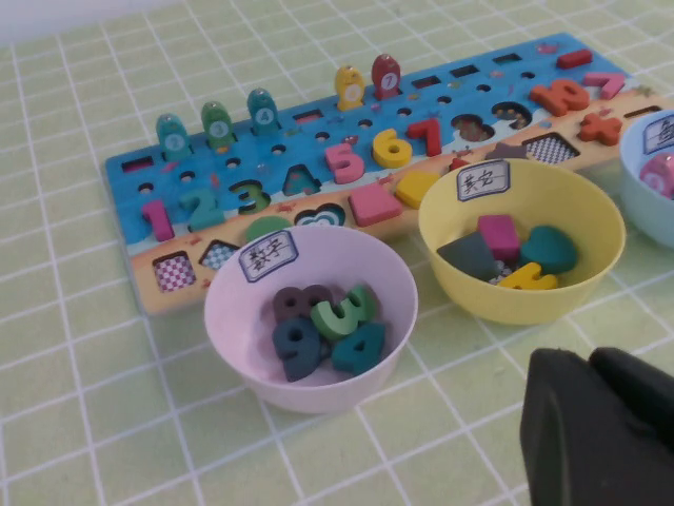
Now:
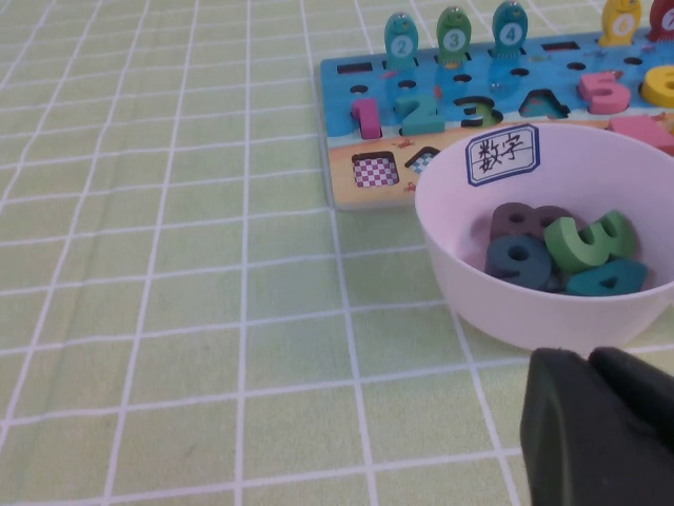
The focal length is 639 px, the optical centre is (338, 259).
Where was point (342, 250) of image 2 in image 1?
[161, 355]
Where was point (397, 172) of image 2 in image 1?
[193, 270]
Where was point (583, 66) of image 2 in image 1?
[328, 135]
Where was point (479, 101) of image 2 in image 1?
[250, 184]
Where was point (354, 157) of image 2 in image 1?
[154, 261]
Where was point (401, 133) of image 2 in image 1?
[190, 229]
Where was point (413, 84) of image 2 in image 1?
[192, 175]
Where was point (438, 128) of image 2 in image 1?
[220, 220]
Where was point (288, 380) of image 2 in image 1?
[138, 487]
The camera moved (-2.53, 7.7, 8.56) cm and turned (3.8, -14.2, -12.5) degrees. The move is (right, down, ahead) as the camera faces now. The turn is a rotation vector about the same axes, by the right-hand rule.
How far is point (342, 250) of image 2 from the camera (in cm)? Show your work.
Same point in image 1: (161, 355)
Lens distortion: small
Corrected for the turn = (161, 355) rotated by (-3.8, 14.2, 12.5) degrees = (301, 371)
Disparity in y = 371 - 250 = 121 px
Pixels from centre = 371 - 259 = 112 px
Depth = (focal length * move down - pixels from centre * move ahead) / disparity = (639 * 7.7 - 112 * 8.56) / 121 = (4920.3 - 958.72) / 121 = 3961.58 / 121 = 32.7 cm
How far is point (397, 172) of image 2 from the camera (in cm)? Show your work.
Same point in image 1: (193, 270)
Lens distortion: small
Corrected for the turn = (193, 270) rotated by (-3.8, 14.2, 12.5) degrees = (349, 298)
Disparity in y = 298 - 172 = 126 px
Pixels from centre = 298 - 259 = 39 px
Depth = (focal length * move down - pixels from centre * move ahead) / disparity = (639 * 7.7 - 39 * 8.56) / 126 = (4920.3 - 333.84) / 126 = 4586.46 / 126 = 36.4 cm
